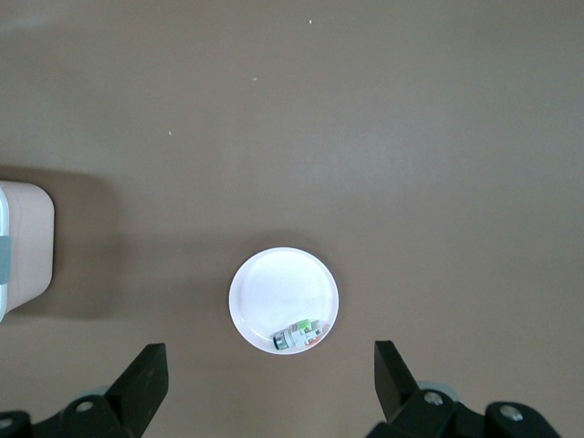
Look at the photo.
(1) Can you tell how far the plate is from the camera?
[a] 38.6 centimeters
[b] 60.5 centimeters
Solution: [b] 60.5 centimeters
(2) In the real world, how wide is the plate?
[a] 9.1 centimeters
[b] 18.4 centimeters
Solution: [b] 18.4 centimeters
